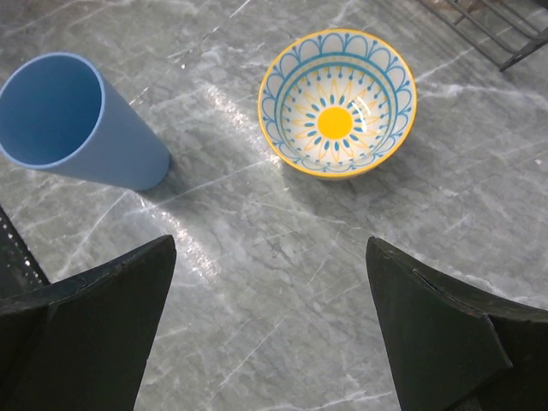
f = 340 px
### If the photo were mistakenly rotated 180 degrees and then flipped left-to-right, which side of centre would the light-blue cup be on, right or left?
left

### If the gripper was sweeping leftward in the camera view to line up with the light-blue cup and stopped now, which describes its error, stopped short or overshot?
stopped short

